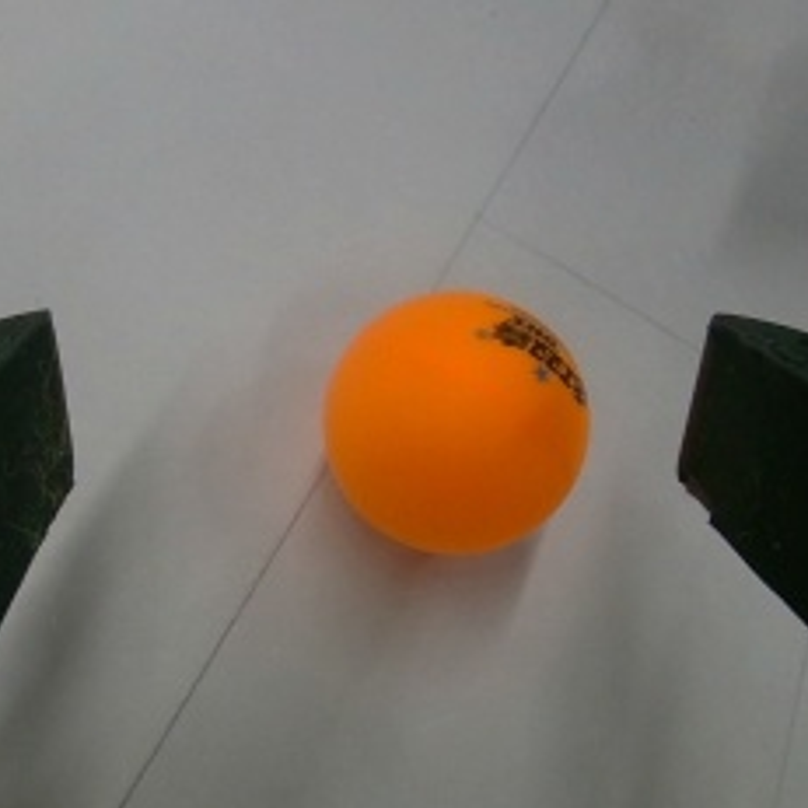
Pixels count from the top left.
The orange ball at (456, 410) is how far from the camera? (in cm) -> 9.9 centimetres.
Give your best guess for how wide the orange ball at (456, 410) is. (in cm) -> 3.7 centimetres.
